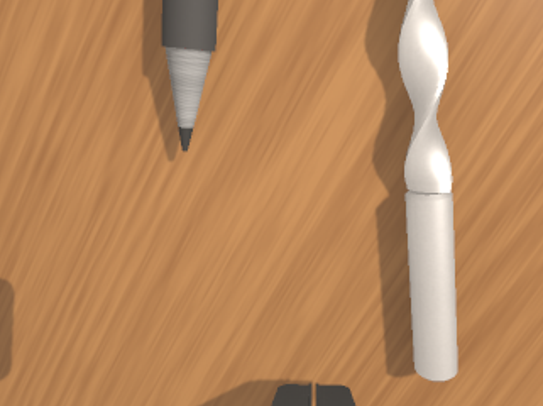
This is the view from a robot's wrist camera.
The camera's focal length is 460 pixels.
Query: What's the distance to the surface at (491, 371) from the camera position?
[A] 5 centimeters [B] 1 centimeter [C] 11 centimeters [D] 3 centimeters
Result: C
Query: From where this photo was taken, how far away is the surface at (247, 379)?
[A] 3 centimeters [B] 22 centimeters [C] 6 centimeters [D] 12 centimeters
Result: D
Query: Say the depth of the surface at (318, 374).
[A] 24 centimeters [B] 11 centimeters
Result: B
Query: Compute the depth of the surface at (320, 335) in camera coordinates.
[A] 23 centimeters [B] 46 centimeters [C] 6 centimeters [D] 11 centimeters
Result: D
Query: Check: the surface at (51, 271) nearer than 20 centimeters to camera?
[A] No [B] Yes
Result: B
Query: Compute the depth of the surface at (334, 254) in camera coordinates.
[A] 11 centimeters [B] 6 centimeters [C] 19 centimeters [D] 3 centimeters
Result: A
Query: depth from camera for the surface at (68, 46)
[A] 10 centimeters [B] 6 centimeters [C] 4 centimeters [D] 16 centimeters
Result: A
